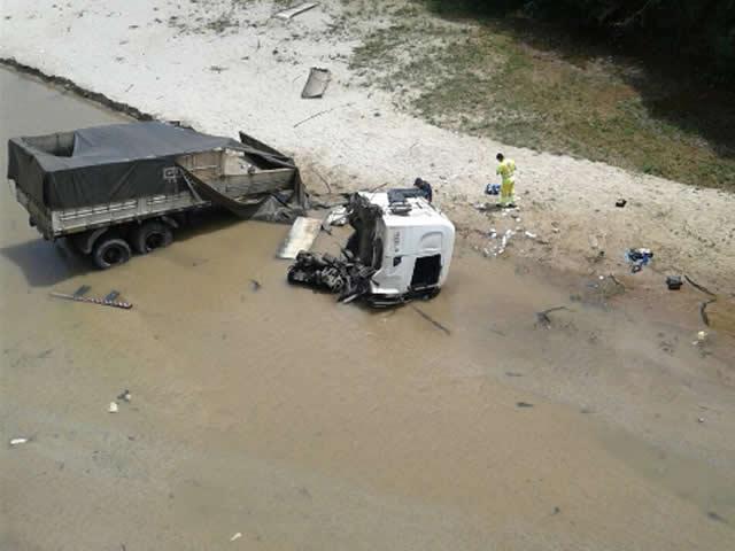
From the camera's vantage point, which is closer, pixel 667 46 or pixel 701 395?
pixel 701 395

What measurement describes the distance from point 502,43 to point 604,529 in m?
17.6

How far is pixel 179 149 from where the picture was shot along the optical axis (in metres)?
14.5

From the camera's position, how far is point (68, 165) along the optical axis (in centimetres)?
1310

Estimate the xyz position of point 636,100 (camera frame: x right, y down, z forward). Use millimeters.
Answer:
(7232, -4703, 20156)

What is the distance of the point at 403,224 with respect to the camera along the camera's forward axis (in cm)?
1264

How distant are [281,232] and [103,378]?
17.3 feet

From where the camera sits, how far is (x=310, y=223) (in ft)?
52.3

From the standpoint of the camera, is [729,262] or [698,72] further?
[698,72]

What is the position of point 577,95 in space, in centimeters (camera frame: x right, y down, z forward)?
(575, -494, 2061)

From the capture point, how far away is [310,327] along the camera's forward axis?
13.0 meters

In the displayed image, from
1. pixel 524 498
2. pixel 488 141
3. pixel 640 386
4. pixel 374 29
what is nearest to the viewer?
pixel 524 498

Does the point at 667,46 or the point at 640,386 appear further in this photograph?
the point at 667,46

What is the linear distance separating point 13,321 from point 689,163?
14806mm

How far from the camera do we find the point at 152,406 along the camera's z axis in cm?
1134

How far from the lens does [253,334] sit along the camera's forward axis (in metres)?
12.9

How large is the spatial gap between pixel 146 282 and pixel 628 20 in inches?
624

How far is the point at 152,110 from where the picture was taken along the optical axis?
21.5m

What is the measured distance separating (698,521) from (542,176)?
30.2ft

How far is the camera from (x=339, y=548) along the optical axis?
9.30 metres

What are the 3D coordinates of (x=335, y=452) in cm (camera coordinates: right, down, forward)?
(-45, 251, 1062)

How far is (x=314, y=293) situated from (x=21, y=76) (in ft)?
55.7

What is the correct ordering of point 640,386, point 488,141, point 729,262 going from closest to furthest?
point 640,386
point 729,262
point 488,141
